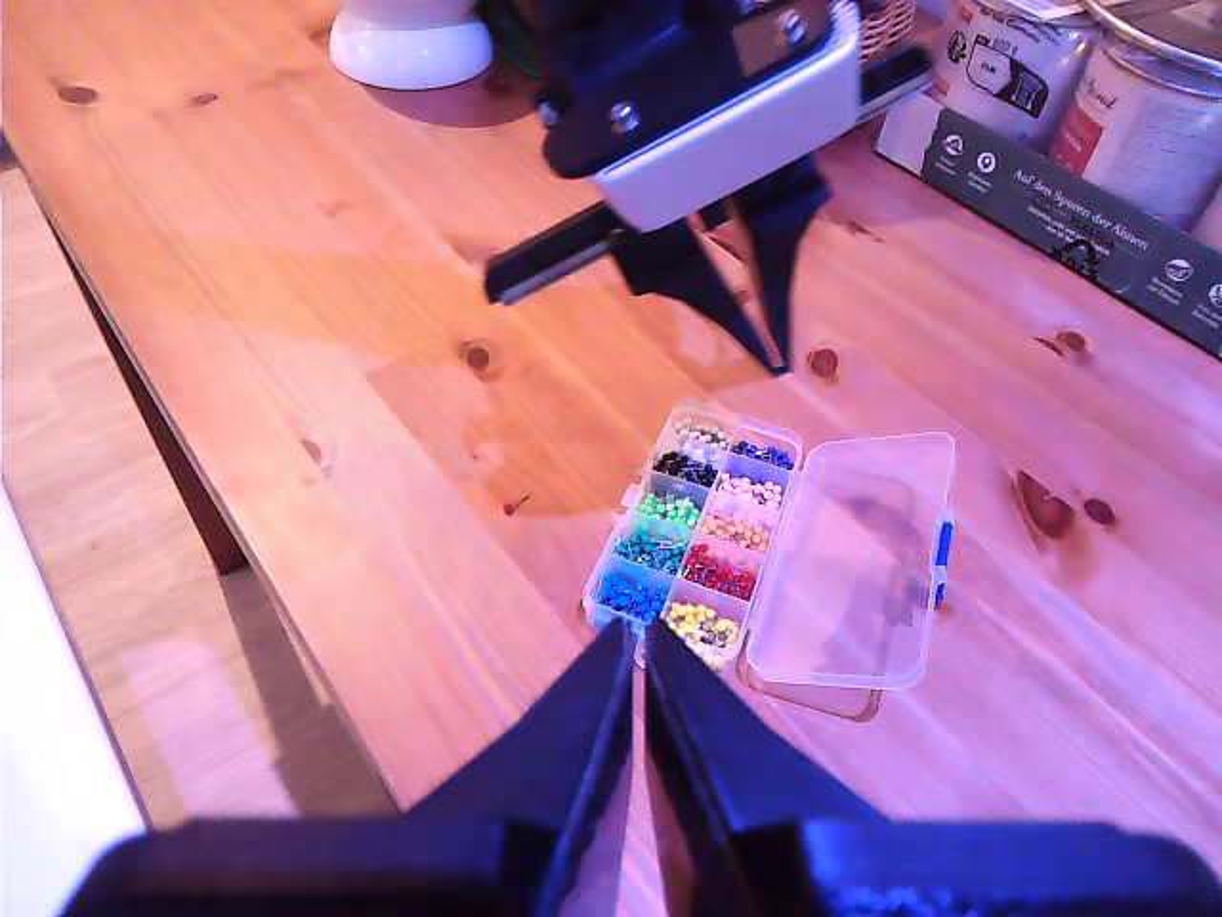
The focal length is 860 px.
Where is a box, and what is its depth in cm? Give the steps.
Pixel: (850, 572)
Endpoints: (612, 534), (945, 575)
Size in pixels = √((945 − 612)² + (575 − 534)²) = 336 px
Actual size ≈ 13.3 cm
Depth = focal length × actual size ÷ size in pixels = 860 × 13.3 ÷ 336 = 34.0 cm
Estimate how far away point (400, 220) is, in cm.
52.6
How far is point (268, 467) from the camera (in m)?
0.39
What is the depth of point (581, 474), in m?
0.40
